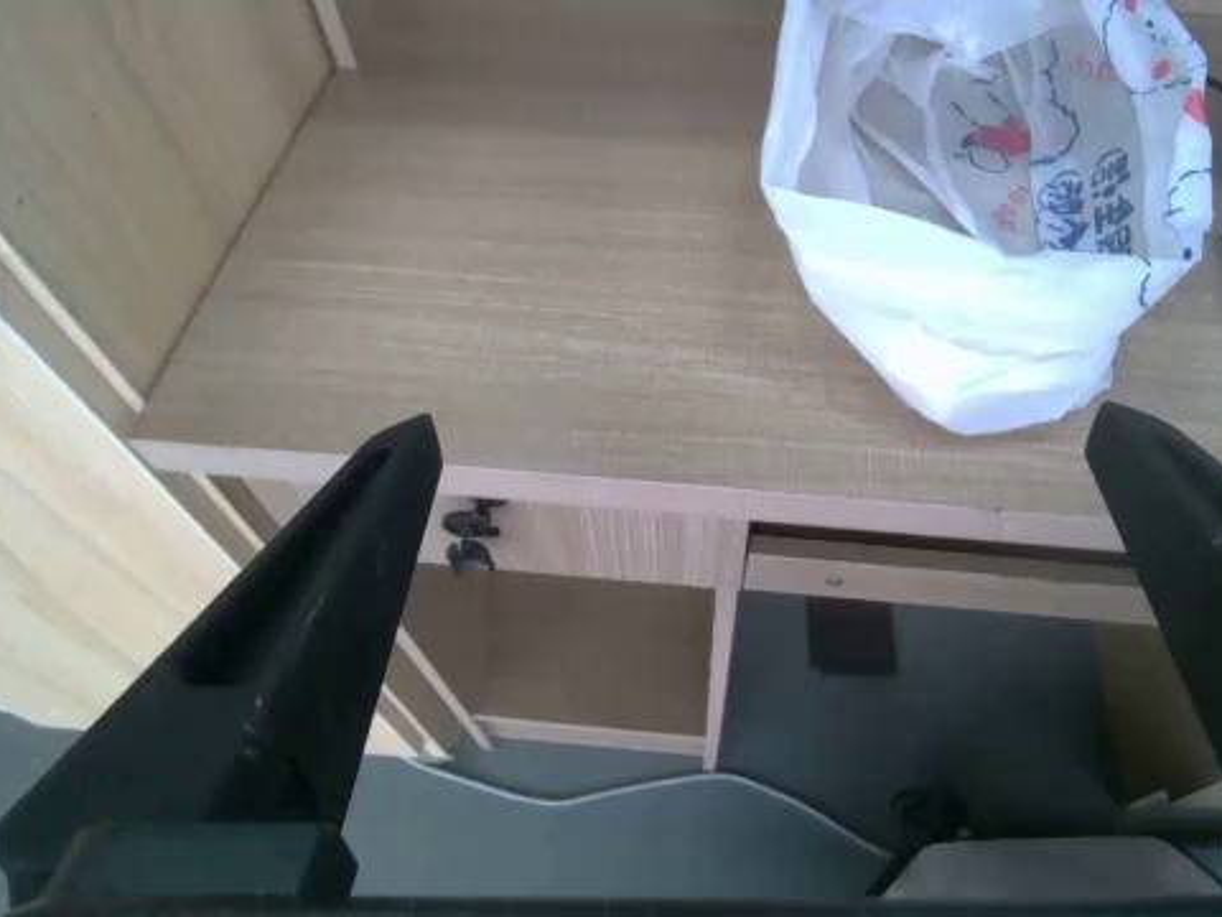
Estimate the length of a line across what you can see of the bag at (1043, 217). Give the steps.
Physical size ≈ 21.9 cm
Edge pixels: (777, 217), (1210, 217)
Apparent size = 1210 - 777 = 433 px
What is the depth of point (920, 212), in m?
0.505
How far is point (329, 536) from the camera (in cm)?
10.2
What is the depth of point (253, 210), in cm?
51.0
